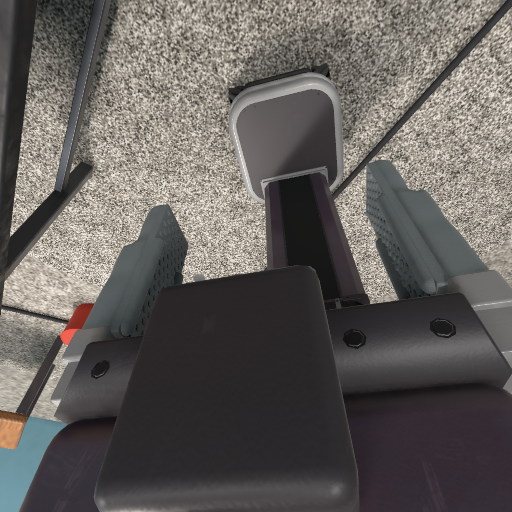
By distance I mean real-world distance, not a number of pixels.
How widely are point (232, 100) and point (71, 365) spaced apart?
1.280 metres

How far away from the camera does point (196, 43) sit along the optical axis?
1.151 meters

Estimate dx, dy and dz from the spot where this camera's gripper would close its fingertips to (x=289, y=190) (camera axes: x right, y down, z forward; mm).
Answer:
(119, -220, 1002)

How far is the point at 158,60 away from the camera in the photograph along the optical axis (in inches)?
46.73

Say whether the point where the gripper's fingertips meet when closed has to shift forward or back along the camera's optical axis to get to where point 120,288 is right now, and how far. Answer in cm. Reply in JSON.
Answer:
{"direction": "back", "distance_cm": 4.4}

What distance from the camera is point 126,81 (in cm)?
123.5

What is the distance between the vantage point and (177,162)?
1.464m

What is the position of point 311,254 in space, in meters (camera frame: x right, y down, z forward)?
(0.157, -0.004, 0.881)

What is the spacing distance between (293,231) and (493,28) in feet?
3.472

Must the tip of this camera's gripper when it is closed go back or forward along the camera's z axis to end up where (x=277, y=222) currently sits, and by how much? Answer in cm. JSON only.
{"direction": "forward", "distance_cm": 87.3}

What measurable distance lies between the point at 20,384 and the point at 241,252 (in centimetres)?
274.4

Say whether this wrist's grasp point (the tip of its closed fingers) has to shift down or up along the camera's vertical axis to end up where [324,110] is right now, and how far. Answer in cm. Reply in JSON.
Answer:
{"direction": "up", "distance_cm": 47.9}

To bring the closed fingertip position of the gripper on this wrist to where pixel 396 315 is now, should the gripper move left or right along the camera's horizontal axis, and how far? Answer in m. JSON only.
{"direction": "right", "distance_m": 0.025}

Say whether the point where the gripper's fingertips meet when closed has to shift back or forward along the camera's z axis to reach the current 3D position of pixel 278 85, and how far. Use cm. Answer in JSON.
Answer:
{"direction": "forward", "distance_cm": 88.7}

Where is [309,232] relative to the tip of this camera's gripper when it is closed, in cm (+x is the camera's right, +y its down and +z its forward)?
(15.8, -4.8, 79.7)

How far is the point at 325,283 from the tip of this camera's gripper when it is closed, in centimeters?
66.4

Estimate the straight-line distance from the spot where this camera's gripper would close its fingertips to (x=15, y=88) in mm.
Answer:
571

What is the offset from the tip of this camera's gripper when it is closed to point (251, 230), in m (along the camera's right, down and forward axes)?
(-0.031, -0.118, 1.577)

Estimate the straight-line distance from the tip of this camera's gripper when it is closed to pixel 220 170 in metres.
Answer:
1.401

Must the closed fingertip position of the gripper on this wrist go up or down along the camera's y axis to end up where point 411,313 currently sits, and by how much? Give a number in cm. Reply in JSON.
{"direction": "down", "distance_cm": 3.7}
